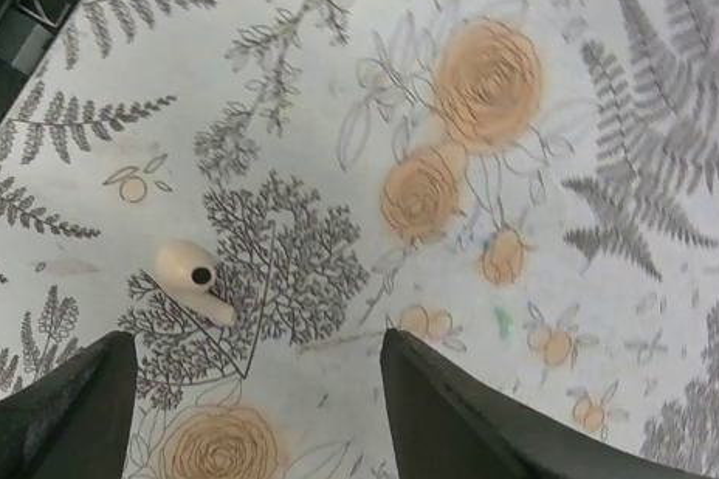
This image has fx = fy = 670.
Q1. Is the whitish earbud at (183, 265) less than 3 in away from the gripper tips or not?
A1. yes

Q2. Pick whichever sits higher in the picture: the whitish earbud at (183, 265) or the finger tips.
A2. the whitish earbud at (183, 265)

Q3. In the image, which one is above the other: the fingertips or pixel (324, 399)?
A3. the fingertips

